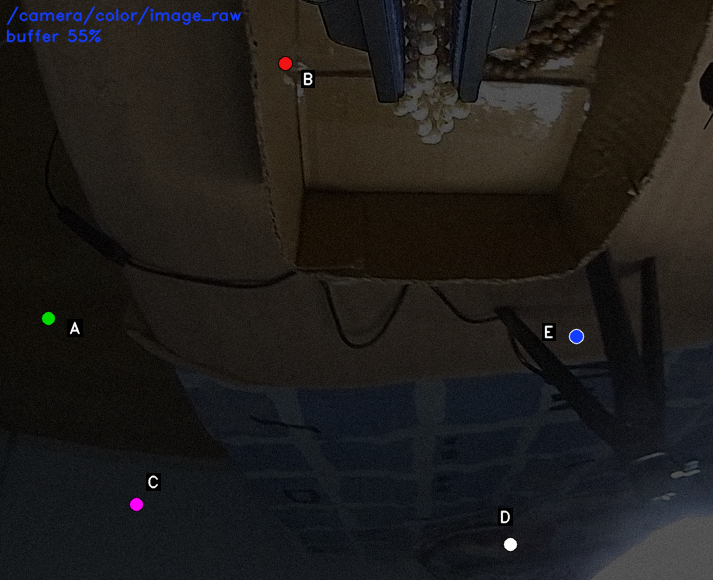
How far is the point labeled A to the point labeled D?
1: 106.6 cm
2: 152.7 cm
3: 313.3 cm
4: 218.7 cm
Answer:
1
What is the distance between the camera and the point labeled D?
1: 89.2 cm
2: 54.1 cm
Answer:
1
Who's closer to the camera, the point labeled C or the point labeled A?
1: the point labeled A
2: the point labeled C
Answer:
1
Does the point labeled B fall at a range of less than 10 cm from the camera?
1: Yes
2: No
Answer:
2
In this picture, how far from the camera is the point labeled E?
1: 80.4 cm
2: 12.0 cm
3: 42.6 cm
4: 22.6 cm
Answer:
3
